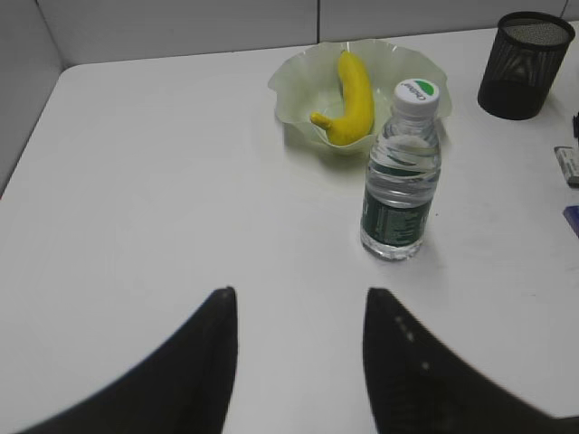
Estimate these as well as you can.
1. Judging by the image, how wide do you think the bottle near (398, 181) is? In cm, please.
5.7 cm
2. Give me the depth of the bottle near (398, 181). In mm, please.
341 mm
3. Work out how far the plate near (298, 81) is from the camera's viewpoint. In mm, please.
571 mm
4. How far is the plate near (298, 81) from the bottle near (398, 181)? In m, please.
0.277 m
